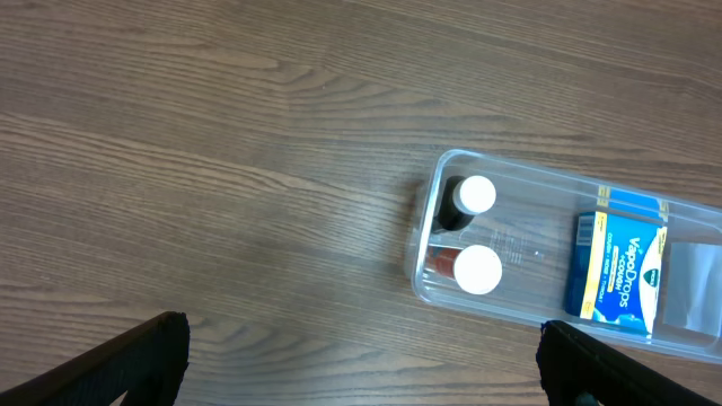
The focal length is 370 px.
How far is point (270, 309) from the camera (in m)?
0.374
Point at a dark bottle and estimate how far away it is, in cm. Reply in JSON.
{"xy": [469, 192], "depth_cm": 28.7}
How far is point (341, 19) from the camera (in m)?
0.415
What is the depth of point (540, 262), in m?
0.406
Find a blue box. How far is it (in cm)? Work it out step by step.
Position in the image: (615, 280)
Opposite edges: (608, 323), (624, 218)
Size in the image = sqrt((624 - 608)^2 + (323 - 218)^2) = 106 px
Physical size ≈ 10.9 cm
Depth = focal length * physical size / size in the image = 370 * 10.9 / 106 = 38.0 cm
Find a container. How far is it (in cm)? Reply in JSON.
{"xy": [525, 227], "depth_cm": 40.9}
